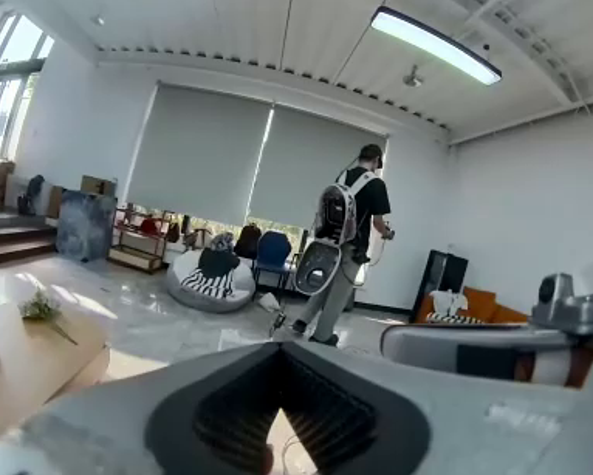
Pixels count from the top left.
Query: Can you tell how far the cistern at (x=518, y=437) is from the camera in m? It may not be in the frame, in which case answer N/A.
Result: N/A
